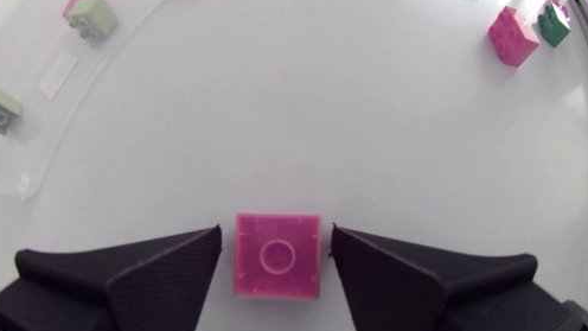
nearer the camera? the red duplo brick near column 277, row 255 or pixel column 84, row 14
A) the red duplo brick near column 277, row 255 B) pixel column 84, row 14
A)
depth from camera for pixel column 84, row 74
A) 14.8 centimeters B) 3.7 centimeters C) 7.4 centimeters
A)
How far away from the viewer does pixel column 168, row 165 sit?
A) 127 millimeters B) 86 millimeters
A)
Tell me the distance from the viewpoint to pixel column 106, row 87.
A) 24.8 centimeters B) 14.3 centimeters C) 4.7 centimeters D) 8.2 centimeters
B)
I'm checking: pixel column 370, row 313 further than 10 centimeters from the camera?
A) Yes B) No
B)
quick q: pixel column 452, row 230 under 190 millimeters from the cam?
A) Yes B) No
A)
